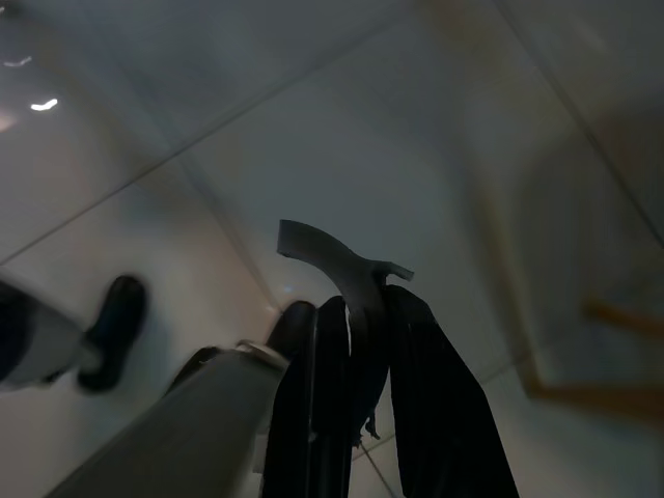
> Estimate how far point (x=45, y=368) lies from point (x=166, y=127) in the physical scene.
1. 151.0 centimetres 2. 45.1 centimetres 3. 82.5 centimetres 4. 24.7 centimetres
2
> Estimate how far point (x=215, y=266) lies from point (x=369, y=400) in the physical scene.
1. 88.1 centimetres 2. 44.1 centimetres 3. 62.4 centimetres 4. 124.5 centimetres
3
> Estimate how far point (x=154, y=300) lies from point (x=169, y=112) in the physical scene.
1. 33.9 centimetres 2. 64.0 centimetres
1
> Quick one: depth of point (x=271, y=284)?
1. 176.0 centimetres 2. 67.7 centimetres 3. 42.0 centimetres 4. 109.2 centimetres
2
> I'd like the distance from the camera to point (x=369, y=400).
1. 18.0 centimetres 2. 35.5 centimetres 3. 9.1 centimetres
3
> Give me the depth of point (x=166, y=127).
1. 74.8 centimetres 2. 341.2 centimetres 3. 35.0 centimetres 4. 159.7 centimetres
1
